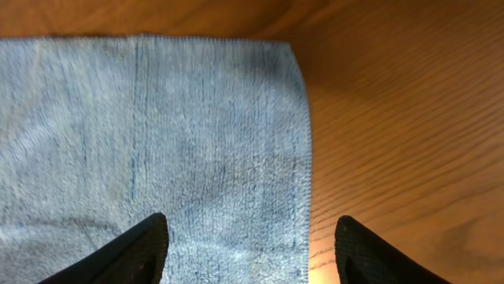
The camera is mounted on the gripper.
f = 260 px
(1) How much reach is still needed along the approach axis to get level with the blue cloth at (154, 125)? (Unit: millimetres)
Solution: 111 millimetres
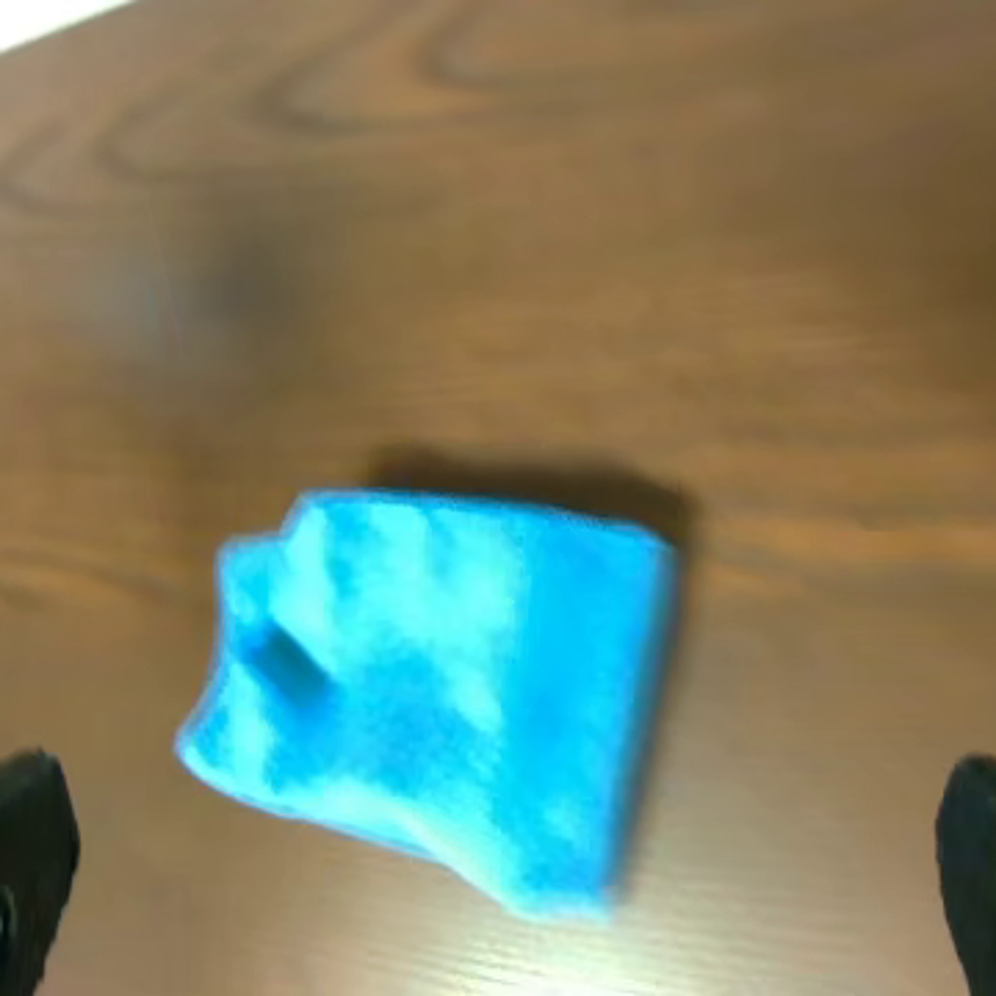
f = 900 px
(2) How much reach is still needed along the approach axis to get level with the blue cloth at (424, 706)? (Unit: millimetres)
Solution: 163 millimetres
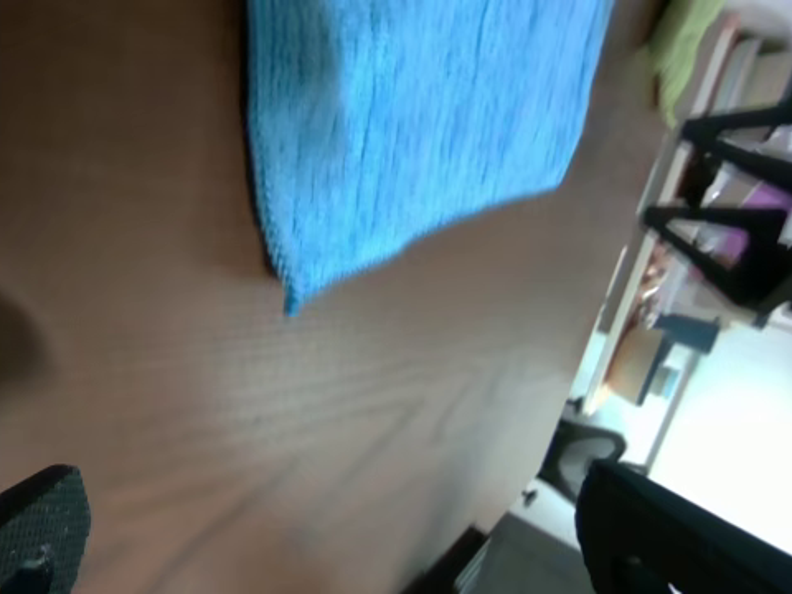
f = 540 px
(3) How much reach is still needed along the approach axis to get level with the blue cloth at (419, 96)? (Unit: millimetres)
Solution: 126 millimetres
